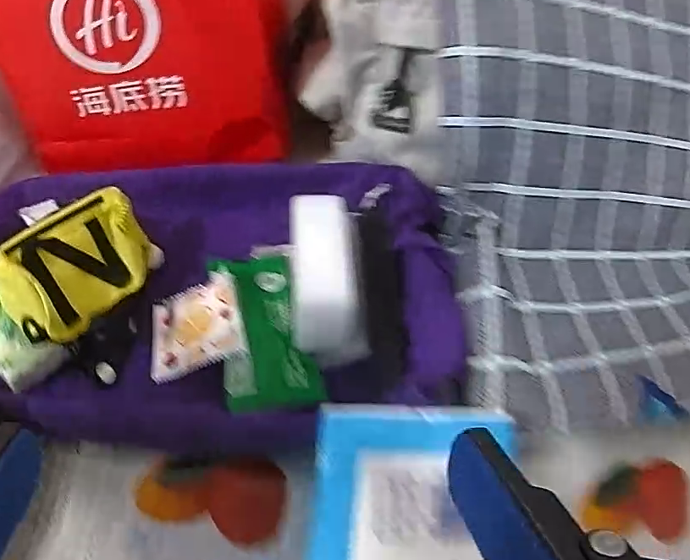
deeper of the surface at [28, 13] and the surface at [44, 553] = The surface at [28, 13]
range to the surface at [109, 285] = 0.309 m
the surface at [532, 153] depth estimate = 0.315 m
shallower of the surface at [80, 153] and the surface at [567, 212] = The surface at [567, 212]
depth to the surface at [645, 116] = 0.314 m
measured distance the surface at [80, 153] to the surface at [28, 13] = 0.139 m
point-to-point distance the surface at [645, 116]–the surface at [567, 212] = 0.095 m
